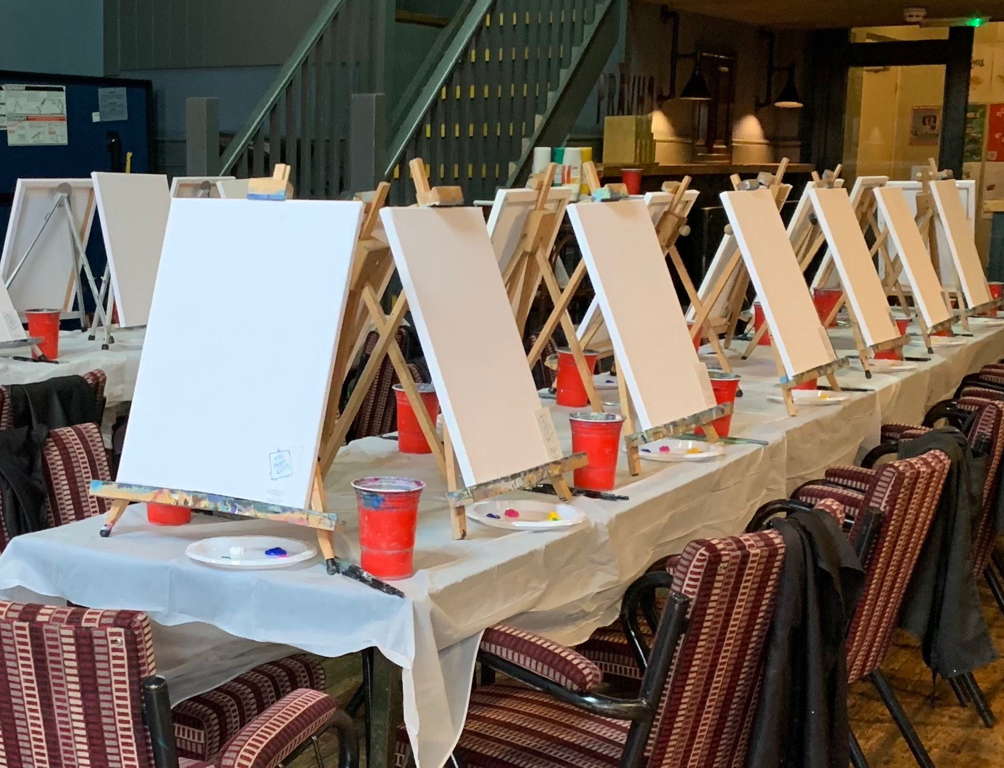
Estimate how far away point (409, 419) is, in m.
3.041
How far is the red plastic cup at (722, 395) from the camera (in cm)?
342.2
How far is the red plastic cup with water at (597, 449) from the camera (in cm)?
275.6
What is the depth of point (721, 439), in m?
3.324
